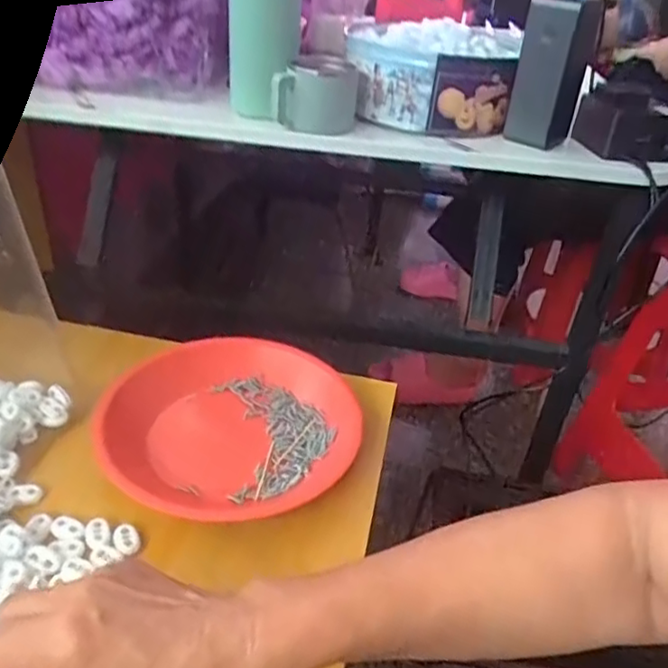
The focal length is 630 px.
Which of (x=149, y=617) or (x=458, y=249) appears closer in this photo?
(x=149, y=617)

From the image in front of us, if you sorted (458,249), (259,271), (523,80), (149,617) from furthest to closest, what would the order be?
(259,271), (458,249), (523,80), (149,617)

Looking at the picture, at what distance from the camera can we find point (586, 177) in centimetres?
59.6

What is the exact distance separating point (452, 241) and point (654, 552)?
88.7 centimetres

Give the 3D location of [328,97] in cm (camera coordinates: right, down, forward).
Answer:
(-0.6, -22.6, 60.6)

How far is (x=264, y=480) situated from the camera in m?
0.46

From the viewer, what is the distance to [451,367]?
1.29 metres

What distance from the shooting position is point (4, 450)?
44.1 centimetres

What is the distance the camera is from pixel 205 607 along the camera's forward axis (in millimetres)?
311

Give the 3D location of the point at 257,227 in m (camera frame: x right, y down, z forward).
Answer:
(-0.200, -0.281, 1.663)

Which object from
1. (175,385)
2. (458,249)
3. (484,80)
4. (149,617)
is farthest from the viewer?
(458,249)

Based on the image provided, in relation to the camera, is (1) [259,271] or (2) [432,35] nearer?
(2) [432,35]

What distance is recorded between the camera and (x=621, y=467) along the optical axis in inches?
51.94

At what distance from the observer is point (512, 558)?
32.6cm

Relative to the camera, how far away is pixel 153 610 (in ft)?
0.99

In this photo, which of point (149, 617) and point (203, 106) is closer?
point (149, 617)

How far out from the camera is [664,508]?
1.059 ft

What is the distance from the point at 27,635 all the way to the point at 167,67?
563mm

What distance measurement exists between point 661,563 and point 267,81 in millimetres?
502

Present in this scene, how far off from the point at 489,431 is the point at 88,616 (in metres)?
1.06

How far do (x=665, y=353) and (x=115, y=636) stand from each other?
3.434 ft

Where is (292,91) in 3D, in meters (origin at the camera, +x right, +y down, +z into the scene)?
(-0.038, -0.227, 0.592)

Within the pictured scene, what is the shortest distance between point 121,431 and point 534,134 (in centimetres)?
63.9
